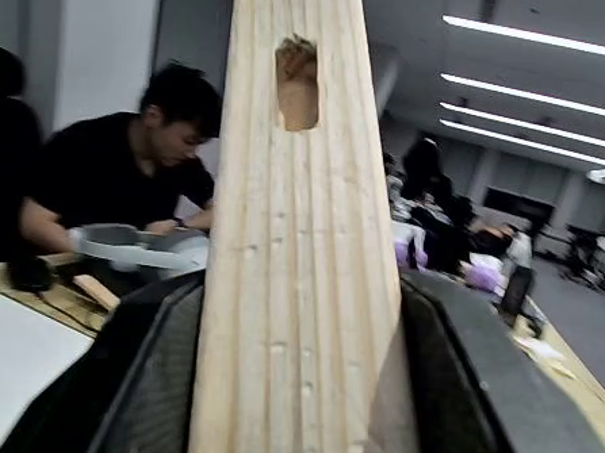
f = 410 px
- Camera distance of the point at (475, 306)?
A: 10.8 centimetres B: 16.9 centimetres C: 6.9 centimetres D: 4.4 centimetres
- C
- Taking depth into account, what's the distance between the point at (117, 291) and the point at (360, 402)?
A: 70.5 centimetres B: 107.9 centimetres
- A
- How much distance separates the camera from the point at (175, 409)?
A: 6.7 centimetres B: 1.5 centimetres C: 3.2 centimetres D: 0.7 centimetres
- A
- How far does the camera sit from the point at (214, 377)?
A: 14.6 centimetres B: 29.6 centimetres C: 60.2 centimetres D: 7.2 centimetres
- D
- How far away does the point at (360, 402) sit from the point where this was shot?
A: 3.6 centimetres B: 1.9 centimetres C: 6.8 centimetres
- C
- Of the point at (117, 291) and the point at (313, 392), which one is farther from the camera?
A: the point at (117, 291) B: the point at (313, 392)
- A
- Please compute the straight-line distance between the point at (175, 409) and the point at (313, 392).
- 2.3 centimetres.
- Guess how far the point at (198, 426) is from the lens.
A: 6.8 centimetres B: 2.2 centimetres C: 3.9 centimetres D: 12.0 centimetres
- A
